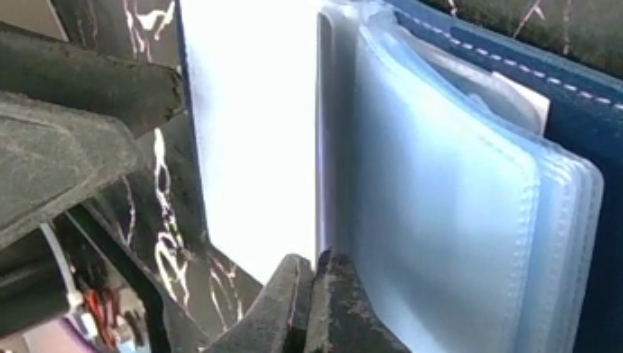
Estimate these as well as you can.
From the camera's viewpoint, the farther of the spot at pixel <116, 276> and the spot at pixel <290, 119> is the spot at pixel <116, 276>.
In terms of distance to the camera, between the spot at pixel <618, 40> and the spot at pixel <245, 253> the larger belongs to the spot at pixel <245, 253>.
Along the viewing axis, the spot at pixel <67, 294> lies beyond the spot at pixel <519, 80> by 289 millimetres.
The depth of the spot at pixel <9, 308> is 401 millimetres.
distance from the spot at pixel <519, 80> to the spot at pixel <9, 308> is roughly 340 millimetres
